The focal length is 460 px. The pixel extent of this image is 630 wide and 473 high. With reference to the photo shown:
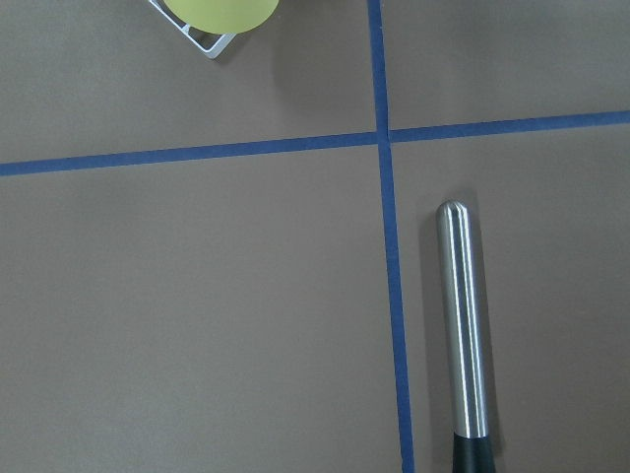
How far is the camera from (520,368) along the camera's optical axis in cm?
35.4

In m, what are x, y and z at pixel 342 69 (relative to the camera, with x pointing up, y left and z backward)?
(0.132, -0.021, -0.356)

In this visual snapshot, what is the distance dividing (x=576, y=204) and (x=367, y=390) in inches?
8.49

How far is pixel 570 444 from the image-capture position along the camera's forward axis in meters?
0.354

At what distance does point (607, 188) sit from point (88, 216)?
1.335ft

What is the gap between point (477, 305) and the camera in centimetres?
34.3

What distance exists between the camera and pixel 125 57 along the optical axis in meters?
0.363

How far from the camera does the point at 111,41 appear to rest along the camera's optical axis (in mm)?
364

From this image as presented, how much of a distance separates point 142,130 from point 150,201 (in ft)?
0.186

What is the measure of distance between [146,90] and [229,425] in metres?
0.275

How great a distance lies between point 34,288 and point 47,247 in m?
0.035

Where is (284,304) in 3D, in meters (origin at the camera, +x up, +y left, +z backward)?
(-0.051, 0.024, -0.362)

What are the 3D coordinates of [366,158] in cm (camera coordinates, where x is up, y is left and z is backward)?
(6.3, -4.0, -35.7)

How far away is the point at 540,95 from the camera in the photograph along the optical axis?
35.0 cm

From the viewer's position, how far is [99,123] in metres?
0.365

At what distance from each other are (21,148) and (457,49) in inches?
13.97

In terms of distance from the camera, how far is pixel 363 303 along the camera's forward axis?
359 mm

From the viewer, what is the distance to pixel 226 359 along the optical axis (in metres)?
0.364
